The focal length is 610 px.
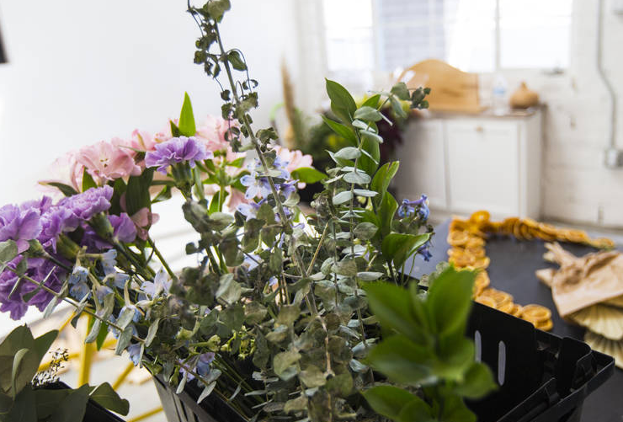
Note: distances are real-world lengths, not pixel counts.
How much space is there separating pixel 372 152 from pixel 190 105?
8.2 inches

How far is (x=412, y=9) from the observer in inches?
164

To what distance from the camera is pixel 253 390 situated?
55 centimetres

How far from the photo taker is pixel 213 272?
0.41m

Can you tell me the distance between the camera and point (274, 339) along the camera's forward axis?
405 millimetres

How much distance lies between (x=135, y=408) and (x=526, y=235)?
166cm

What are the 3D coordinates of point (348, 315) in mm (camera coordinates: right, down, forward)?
(27, 77, 447)

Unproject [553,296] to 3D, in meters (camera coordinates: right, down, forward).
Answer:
(0.50, 0.18, 1.27)

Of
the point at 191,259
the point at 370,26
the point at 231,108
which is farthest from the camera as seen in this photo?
the point at 370,26

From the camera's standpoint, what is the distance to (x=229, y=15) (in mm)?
4172

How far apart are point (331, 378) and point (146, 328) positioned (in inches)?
8.2

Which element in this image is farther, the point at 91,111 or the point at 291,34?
the point at 291,34

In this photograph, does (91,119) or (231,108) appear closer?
(231,108)

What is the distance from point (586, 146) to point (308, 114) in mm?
2027

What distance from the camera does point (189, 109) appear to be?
64cm

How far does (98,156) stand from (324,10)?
4.37 metres

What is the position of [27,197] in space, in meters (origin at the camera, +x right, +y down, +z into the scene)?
(-1.62, -0.08, 3.42)

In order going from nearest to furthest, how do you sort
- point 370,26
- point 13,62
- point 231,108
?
point 231,108, point 13,62, point 370,26

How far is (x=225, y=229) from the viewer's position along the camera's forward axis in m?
0.43

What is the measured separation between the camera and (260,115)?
4.56m

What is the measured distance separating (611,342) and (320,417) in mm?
947

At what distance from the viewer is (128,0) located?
373 cm
